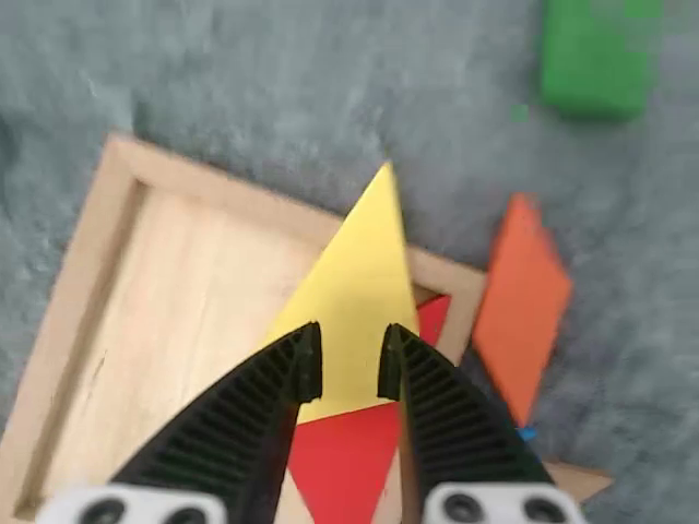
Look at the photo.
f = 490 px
depth to the orange parallelogram at <522, 306> (centimeters): 16
depth to the tray at <99, 228> (centimeters): 14
depth to the yellow triangle at <354, 274> (centimeters): 15
depth to pixel <352, 483> (centimeters): 16
depth to pixel <215, 476> (centimeters): 8
depth to pixel <618, 264> (centimeters): 17
pixel <530, 128> depth (from camera) (centimeters): 16
